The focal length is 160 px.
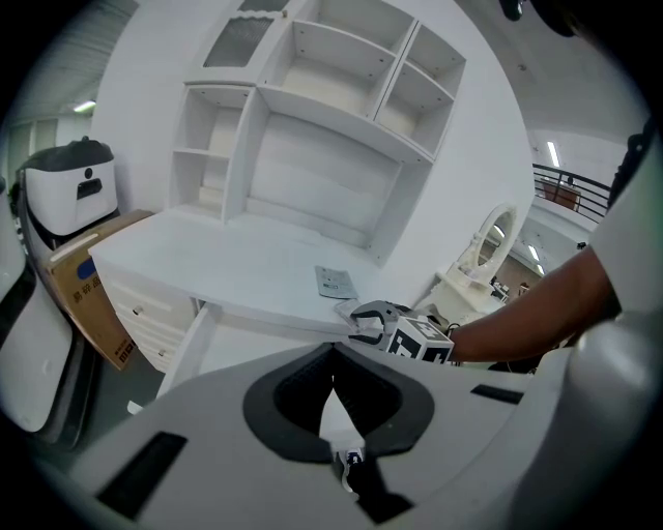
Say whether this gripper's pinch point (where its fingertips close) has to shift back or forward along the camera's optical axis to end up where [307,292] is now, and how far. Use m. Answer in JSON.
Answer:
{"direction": "forward", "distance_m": 0.272}

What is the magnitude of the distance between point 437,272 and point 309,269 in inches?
44.80

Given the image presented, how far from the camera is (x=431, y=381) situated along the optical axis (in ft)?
0.17

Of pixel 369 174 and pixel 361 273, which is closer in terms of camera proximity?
pixel 361 273

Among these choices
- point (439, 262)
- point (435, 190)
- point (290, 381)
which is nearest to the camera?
point (290, 381)

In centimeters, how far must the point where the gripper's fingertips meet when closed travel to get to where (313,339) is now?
35.0

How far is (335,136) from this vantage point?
0.60 metres

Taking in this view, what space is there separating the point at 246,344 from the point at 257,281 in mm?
159

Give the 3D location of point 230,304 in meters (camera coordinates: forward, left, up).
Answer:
(0.271, 0.195, -0.076)

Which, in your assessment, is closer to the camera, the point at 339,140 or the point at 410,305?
the point at 339,140

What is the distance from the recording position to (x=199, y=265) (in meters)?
0.31

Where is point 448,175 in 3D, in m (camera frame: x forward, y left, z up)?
(0.742, -0.715, 0.554)

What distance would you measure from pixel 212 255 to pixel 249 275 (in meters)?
0.13

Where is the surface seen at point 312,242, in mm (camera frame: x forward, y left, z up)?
(661, 78, 100)

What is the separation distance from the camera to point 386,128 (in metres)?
0.42

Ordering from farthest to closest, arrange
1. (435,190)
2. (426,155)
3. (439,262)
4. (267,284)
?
(439,262) → (435,190) → (426,155) → (267,284)

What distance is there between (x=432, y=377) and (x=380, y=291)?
48.9 cm

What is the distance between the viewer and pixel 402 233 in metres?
0.64

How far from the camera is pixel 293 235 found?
0.66 m

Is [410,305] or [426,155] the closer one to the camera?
[426,155]

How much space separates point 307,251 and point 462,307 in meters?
1.09

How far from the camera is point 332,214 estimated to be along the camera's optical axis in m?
0.80

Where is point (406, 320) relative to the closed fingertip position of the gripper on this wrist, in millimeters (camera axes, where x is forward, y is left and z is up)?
(89, -98, -22)

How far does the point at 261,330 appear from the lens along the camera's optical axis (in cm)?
37.9

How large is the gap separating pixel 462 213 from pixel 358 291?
1.05m

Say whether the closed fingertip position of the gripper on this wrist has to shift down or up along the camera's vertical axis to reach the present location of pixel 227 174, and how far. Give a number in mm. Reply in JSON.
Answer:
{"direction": "up", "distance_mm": 369}

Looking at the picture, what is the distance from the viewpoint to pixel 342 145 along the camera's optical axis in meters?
0.63
